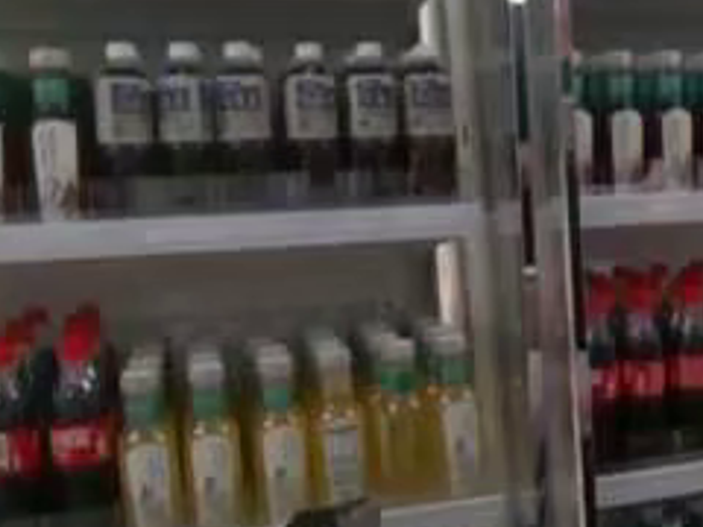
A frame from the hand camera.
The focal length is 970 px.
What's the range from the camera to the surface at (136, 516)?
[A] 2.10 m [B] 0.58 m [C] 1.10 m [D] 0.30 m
[C]
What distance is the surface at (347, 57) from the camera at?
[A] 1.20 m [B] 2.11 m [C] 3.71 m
[A]
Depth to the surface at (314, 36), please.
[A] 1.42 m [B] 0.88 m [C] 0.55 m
[A]
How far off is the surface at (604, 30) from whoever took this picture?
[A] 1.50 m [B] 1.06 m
[A]
